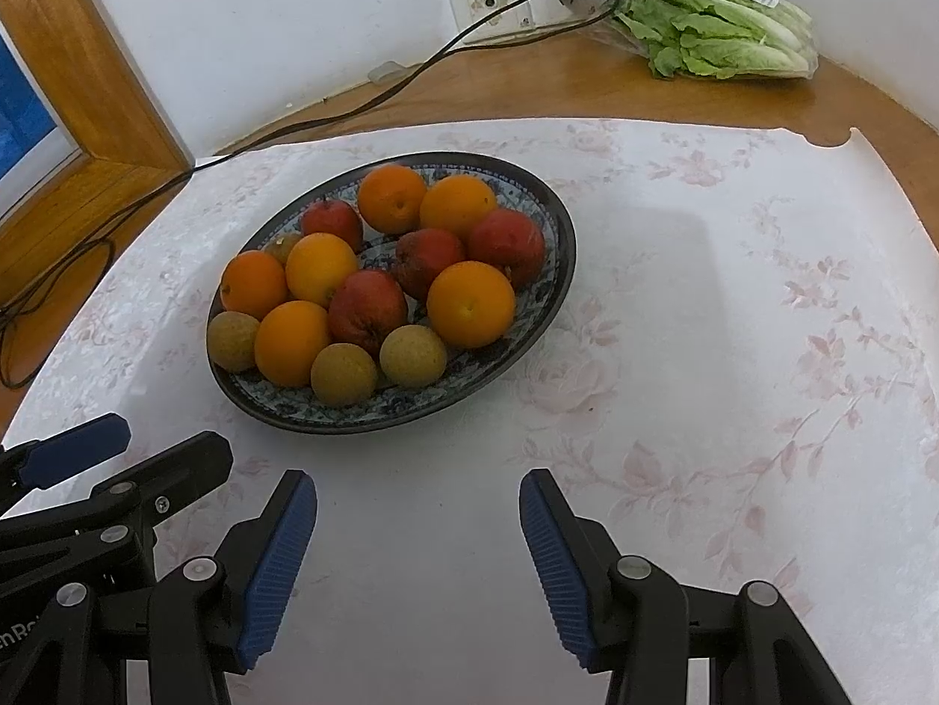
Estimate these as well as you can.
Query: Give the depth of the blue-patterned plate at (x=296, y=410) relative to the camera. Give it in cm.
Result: I'd estimate 17.2 centimetres.
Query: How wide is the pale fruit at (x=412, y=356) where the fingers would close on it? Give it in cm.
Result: My estimate is 2.4 centimetres.
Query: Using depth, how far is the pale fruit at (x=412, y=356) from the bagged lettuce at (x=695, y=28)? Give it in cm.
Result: Straight line: 38.3 centimetres.
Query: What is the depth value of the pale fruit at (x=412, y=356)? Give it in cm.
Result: 15.8 centimetres, roughly.
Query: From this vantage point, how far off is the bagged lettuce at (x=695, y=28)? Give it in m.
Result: It's 0.263 metres away.
